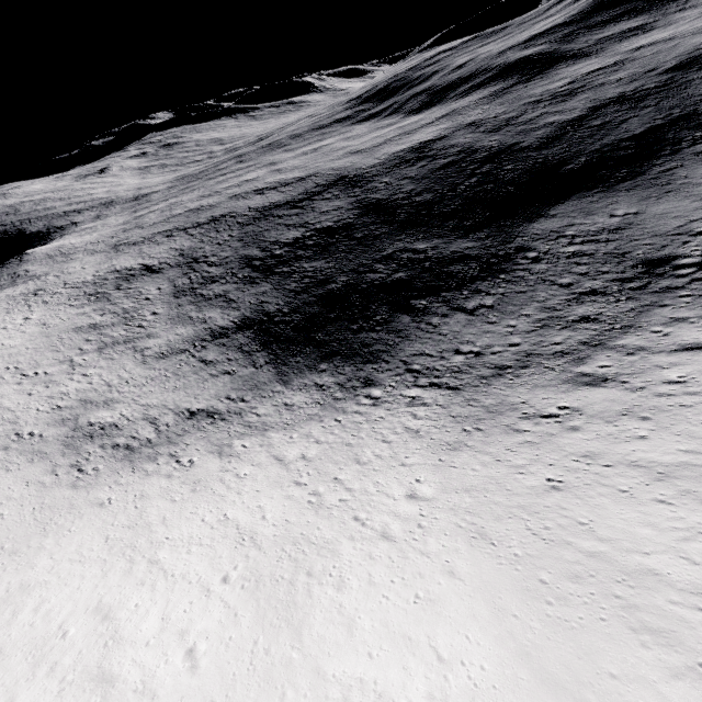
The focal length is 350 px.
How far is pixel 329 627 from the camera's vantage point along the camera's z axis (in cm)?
1437

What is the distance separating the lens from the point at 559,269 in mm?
34156

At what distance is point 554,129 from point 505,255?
3082 cm

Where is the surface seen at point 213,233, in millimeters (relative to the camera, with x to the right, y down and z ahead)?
(-27600, -23642, 70375)

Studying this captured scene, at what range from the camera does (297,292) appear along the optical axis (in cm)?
4834

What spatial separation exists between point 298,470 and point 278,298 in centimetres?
2820

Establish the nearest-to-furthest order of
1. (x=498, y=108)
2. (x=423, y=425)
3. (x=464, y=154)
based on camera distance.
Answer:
(x=423, y=425)
(x=464, y=154)
(x=498, y=108)

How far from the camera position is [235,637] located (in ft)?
48.7

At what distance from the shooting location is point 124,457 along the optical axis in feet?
100

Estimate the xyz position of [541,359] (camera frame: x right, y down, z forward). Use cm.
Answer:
(1472, 64, 2714)

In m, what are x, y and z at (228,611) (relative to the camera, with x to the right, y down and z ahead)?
(-5.65, 12.03, 16.20)

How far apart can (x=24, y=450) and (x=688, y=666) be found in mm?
44154

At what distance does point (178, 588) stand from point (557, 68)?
4405 inches

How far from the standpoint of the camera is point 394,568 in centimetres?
1648

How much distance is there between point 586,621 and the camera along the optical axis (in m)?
12.4

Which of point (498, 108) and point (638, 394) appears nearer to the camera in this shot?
point (638, 394)

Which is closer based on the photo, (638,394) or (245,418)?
(638,394)

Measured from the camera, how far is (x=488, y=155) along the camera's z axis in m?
57.2

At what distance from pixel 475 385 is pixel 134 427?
103ft

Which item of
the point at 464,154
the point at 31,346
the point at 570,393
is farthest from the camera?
the point at 464,154

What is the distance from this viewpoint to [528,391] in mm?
25266

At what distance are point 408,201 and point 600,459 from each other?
4842 cm

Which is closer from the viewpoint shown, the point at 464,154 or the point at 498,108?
the point at 464,154
